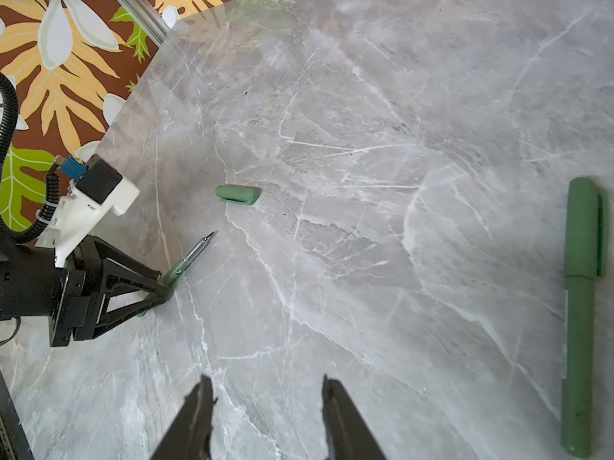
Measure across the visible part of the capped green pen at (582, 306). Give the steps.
True size ≈ 13.8 cm
Opposite edges: (575, 456), (589, 178)
Apparent size = √((589 − 575)² + (456 − 178)²) = 278 px
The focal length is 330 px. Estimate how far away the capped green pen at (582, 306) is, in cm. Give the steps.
Depth = focal length × true size / apparent size = 330 × 13.8 / 278 = 16.4 cm
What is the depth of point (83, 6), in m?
0.689
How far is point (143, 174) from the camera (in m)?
0.516
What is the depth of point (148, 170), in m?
0.516
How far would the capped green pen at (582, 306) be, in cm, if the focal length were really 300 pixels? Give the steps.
Depth = focal length × true size / apparent size = 300 × 13.8 / 278 = 14.9 cm
